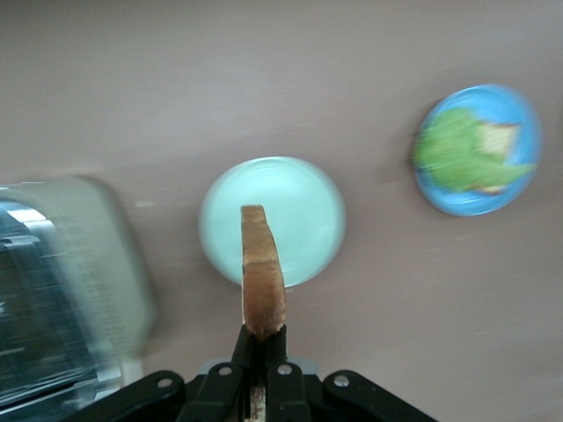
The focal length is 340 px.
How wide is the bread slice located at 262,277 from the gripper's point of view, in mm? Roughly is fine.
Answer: 17
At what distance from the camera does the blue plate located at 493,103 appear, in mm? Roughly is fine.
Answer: 531
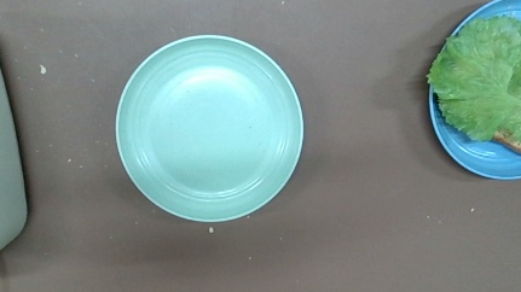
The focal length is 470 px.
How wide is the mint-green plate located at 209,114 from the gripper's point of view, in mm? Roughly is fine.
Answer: 200
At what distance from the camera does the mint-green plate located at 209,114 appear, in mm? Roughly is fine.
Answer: 514
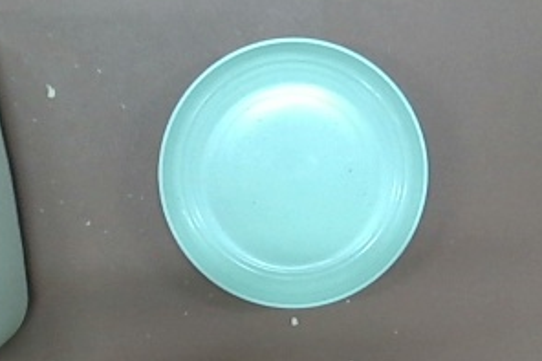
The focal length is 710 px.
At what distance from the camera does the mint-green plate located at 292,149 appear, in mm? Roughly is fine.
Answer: 540
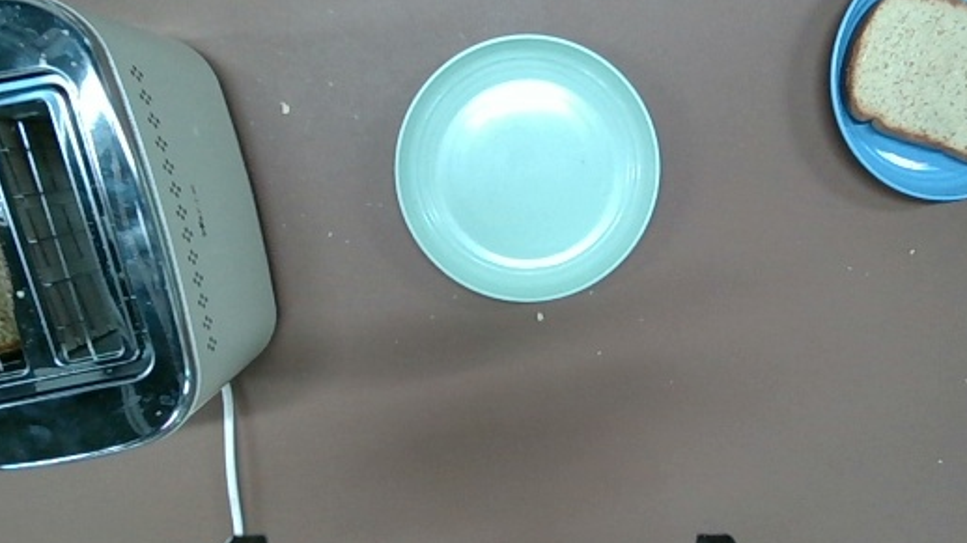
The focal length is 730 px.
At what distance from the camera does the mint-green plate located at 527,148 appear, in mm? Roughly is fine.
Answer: 559
